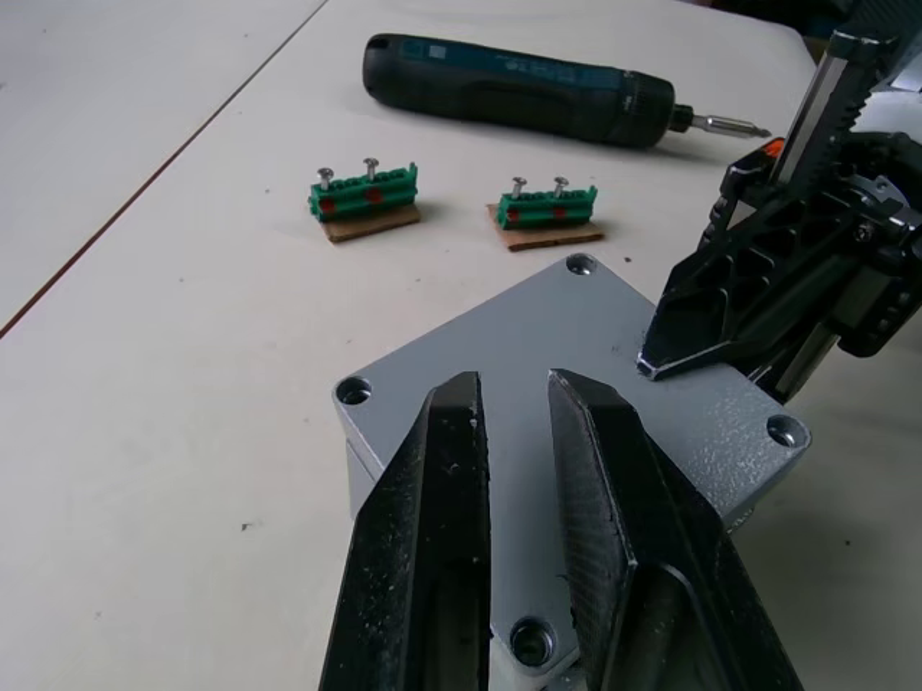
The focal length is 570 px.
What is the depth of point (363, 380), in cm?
13.0
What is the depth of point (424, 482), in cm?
6.7
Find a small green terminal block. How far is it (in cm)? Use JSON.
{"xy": [372, 193], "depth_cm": 24.0}
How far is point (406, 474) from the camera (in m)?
0.07
